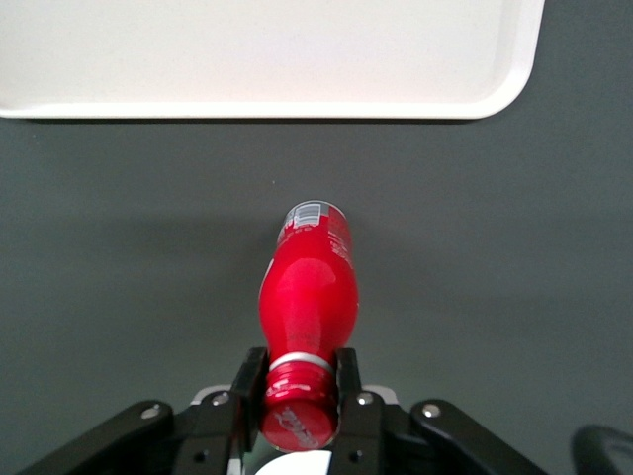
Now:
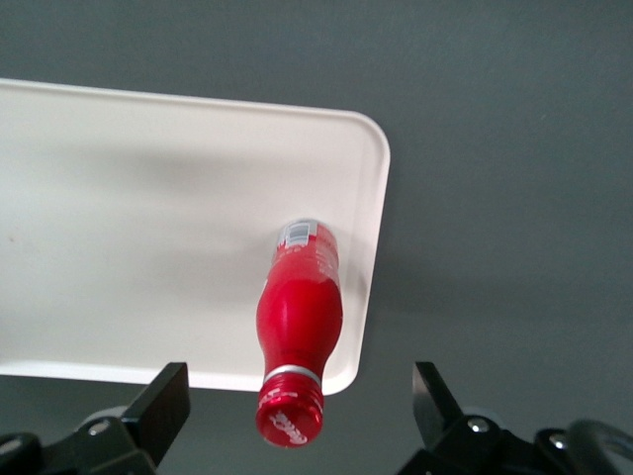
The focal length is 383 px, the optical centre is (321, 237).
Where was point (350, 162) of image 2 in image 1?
out of view
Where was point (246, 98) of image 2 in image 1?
out of view
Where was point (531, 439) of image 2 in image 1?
on the gripper
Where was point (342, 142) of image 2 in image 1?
out of view
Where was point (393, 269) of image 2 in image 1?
out of view
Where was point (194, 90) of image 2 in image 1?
out of view
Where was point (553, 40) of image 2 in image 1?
out of view
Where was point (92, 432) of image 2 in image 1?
on the gripper
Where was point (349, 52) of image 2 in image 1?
out of view
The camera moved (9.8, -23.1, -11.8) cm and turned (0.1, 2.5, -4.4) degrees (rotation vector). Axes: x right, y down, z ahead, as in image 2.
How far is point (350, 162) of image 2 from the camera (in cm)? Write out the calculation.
Same point in image 1: out of view, so can't triangulate
Depth: about 30.8 cm
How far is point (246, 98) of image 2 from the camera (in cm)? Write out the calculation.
Same point in image 1: out of view, so can't triangulate
Depth: about 28.9 cm
